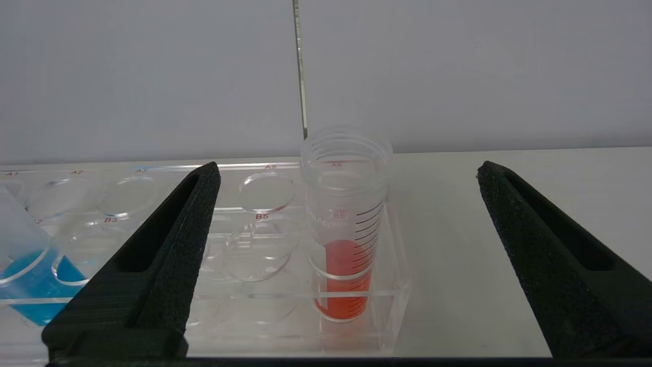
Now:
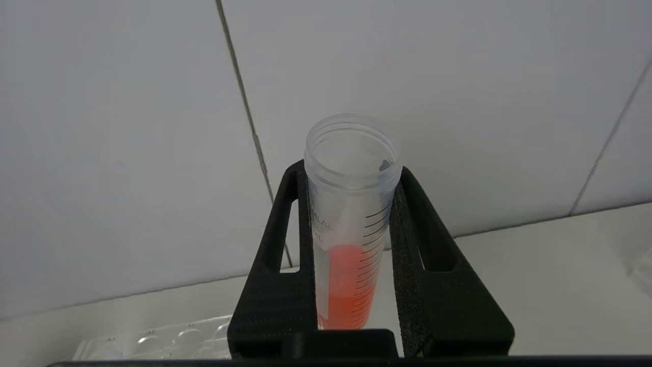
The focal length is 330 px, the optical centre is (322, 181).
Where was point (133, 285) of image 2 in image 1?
[80, 149]
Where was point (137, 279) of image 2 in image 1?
[85, 141]
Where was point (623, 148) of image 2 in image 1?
out of view
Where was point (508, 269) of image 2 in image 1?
[608, 191]
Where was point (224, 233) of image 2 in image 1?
[210, 80]
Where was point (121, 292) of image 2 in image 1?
[65, 160]
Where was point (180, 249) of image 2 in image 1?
[145, 97]
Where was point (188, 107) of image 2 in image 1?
out of view
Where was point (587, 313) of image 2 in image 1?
out of view
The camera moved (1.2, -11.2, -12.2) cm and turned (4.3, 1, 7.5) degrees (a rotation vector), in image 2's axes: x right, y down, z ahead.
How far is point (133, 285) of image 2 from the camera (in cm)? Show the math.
In image 1: (80, 149)
Lens distortion: small
Without the rotation = (80, 149) rotated by (-4.3, -1, -7.5) degrees = (71, 206)
Parallax in y = 206 - 285 = -79 px
Pixels from centre = 206 - 181 = 25 px
Depth = (focal length · move down - pixels from centre · move ahead) / parallax = (330 · (-11.2) - 25 · (-12.2)) / (-79) = (-3696 - (-305)) / (-79) = -3391 / (-79) = 42.9 cm
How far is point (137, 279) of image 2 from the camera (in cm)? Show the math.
In image 1: (85, 141)
Lens distortion: small
Without the rotation = (85, 141) rotated by (-4.3, -1, -7.5) degrees = (75, 197)
Parallax in y = 197 - 279 = -82 px
Pixels from centre = 197 - 181 = 16 px
Depth = (focal length · move down - pixels from centre · move ahead) / parallax = (330 · (-11.2) - 16 · (-12.2)) / (-82) = (-3696 - (-195.2)) / (-82) = -3500.8 / (-82) = 42.7 cm
